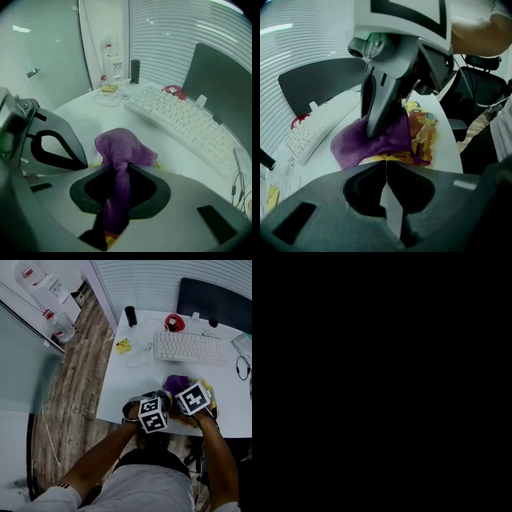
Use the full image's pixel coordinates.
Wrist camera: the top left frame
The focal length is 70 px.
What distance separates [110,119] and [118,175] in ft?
0.445

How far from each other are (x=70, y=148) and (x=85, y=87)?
135.0 cm

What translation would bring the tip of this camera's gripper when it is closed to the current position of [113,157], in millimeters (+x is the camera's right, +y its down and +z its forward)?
(-5, -4, 3)

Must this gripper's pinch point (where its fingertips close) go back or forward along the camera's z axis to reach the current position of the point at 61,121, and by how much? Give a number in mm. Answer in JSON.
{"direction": "back", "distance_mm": 27}

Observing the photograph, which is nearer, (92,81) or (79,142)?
(79,142)

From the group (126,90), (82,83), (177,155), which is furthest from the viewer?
(82,83)

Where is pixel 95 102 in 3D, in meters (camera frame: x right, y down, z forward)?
(-0.104, -0.079, 0.235)

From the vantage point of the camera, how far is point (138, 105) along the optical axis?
190 mm

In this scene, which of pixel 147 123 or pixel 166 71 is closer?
pixel 147 123

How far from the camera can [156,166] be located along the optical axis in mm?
123

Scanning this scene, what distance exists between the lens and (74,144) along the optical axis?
3.57 inches

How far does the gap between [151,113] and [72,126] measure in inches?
8.12

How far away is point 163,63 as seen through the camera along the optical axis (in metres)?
0.299

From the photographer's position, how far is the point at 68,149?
3.41 inches

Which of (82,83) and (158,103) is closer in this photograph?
(158,103)

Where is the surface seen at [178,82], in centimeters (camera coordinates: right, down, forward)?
(27.2, -21.7, 30.7)

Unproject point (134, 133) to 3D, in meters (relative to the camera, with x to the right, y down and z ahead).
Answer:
(0.019, 0.017, 0.166)

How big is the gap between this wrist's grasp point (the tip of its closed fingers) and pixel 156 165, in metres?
0.077

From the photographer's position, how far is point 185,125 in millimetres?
149

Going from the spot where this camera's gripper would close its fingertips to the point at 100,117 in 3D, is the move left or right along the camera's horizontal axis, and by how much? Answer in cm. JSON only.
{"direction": "left", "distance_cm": 5.5}

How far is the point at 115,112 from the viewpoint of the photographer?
0.686ft

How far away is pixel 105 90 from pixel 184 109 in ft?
0.943

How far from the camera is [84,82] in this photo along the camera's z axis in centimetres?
100.6

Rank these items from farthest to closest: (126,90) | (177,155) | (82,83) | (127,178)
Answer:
(82,83)
(126,90)
(177,155)
(127,178)

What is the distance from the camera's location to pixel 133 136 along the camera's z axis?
12.8cm

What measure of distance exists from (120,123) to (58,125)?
0.130 m

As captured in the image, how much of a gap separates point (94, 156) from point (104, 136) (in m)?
0.045
